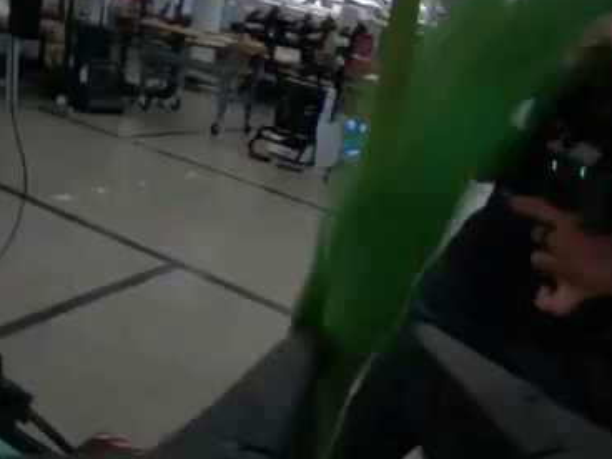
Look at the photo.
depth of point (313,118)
Approximately 4.86 meters.
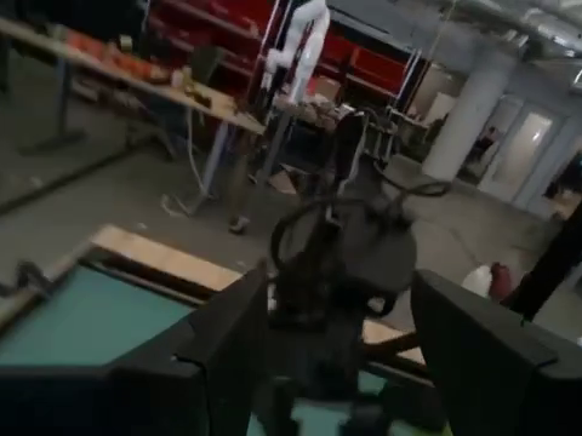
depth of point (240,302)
Approximately 0.08 meters.
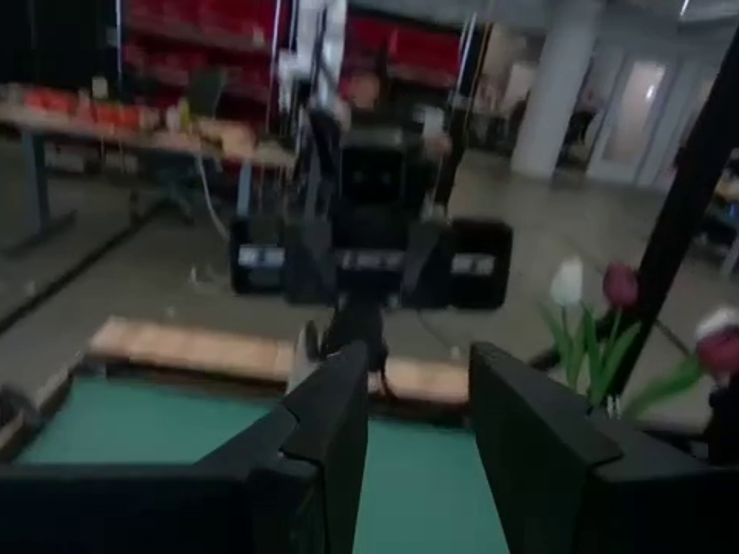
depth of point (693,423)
Approximately 0.82 meters.
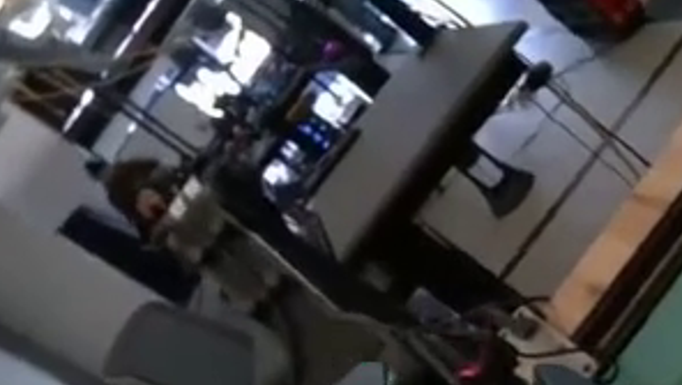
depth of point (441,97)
Approximately 1.24 meters.
